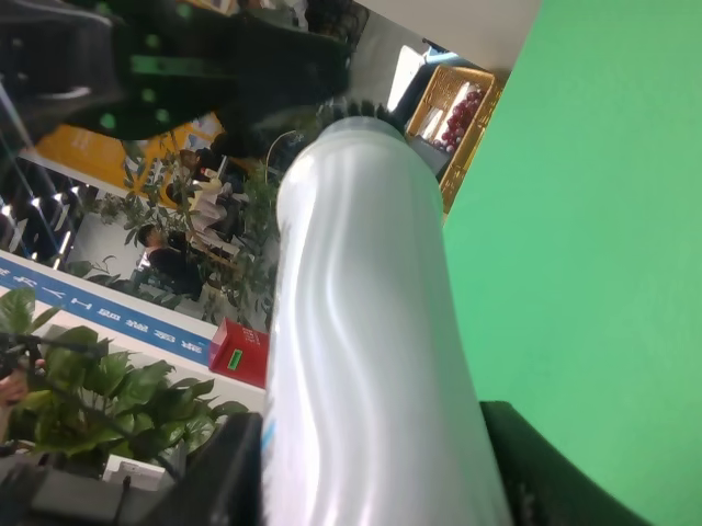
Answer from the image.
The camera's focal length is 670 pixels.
the surface at [608, 218] or the surface at [40, 180] farther away: The surface at [40, 180]
closest to lens, the surface at [552, 137] or the surface at [646, 249]: The surface at [646, 249]
the surface at [595, 332] camera distance: 18.1 in
